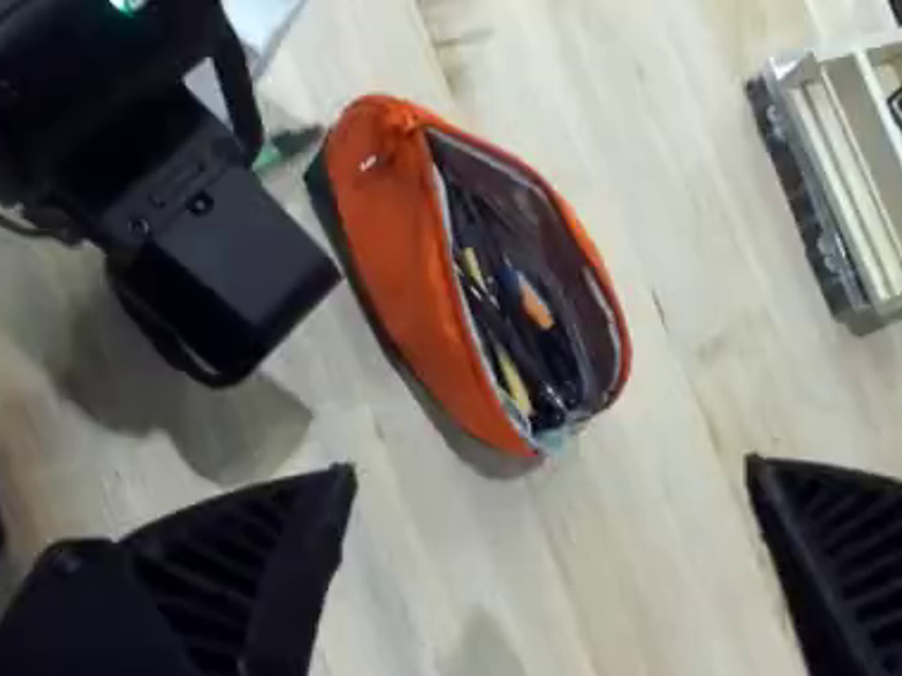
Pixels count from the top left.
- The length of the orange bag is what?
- I'd put the orange bag at 22.0 cm.
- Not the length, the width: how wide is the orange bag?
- About 12.9 cm.
